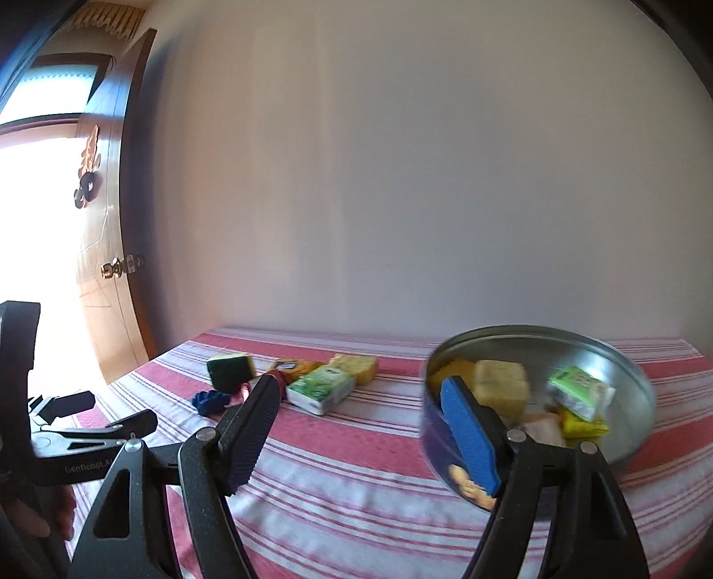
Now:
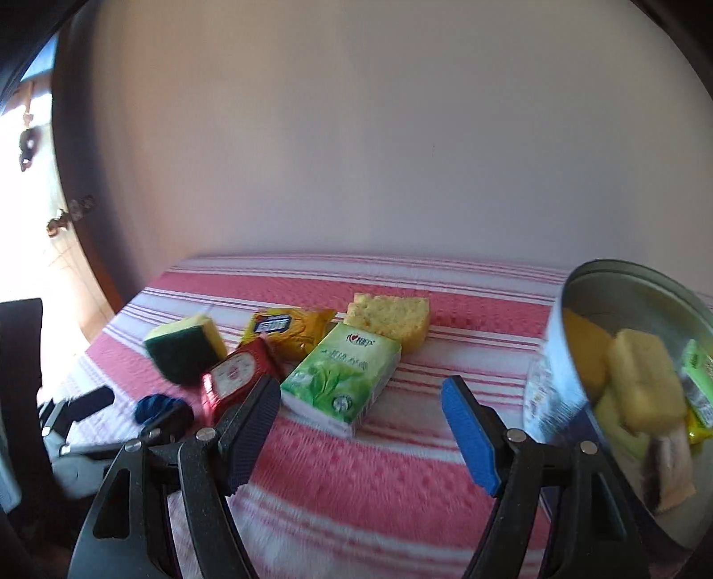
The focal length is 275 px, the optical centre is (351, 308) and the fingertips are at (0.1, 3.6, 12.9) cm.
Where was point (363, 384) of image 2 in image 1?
[330, 388]
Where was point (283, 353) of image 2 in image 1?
[290, 379]
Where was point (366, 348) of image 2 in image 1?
[335, 375]
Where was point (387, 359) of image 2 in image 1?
[346, 380]
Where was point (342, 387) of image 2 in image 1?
[318, 388]
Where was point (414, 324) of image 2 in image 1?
[366, 367]
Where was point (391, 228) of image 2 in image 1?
[362, 317]
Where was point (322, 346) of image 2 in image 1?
[312, 373]
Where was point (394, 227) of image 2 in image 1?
[364, 317]
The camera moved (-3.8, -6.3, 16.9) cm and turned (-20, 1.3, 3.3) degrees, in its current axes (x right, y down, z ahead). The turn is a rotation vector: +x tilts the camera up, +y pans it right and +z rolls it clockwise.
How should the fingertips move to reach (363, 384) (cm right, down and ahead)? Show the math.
Same point in image 1: (330, 388)
Lens distortion: small
Without the rotation = (330, 388) rotated by (20, -1.3, -3.3) degrees = (326, 291)
Shift in y = 291 − 384 = -93 px
Pixels from centre = 291 − 308 = -17 px
Depth = (focal length × move down − pixels from centre × move ahead) ÷ shift = (275 × (-6.3) − (-17) × 16.9) ÷ (-93) = (-1732.5 − (-287.3)) ÷ (-93) = -1445.2 ÷ (-93) = 15.5 cm
Right of the camera = (x − centre x) × depth ÷ focal length = (363 − 351) × 15.5 ÷ 275 = 0.7 cm
Down from the camera = (y − centre y) × depth ÷ focal length = (384 − 308) × 15.5 ÷ 275 = 4.3 cm
Offset = (right, down, depth) − fingertips = (0.7, 4.3, 15.5) − (0.1, 3.6, 12.9) = (0.6, 0.7, 2.6) cm
Between the fingers? no
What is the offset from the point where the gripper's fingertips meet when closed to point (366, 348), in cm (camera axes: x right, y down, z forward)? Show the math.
Same point in image 1: (335, 375)
Lens distortion: small
Without the rotation = (335, 375) rotated by (20, -1.3, -3.3) degrees = (330, 279)
Shift in y = 279 − 348 = -69 px
Pixels from centre = 279 − 308 = -29 px
Depth = (focal length × move down − pixels from centre × move ahead) ÷ shift = (275 × (-6.3) − (-29) × 16.9) ÷ (-69) = (-1732.5 − (-490.1)) ÷ (-69) = -1242.4 ÷ (-69) = 18.0 cm
Right of the camera = (x − centre x) × depth ÷ focal length = (366 − 351) × 18.0 ÷ 275 = 1.0 cm
Down from the camera = (y − centre y) × depth ÷ focal length = (348 − 308) × 18.0 ÷ 275 = 2.6 cm
Offset = (right, down, depth) − fingertips = (1.0, 2.6, 18.0) − (0.1, 3.6, 12.9) = (0.9, -1.0, 5.1) cm
Between the fingers? no
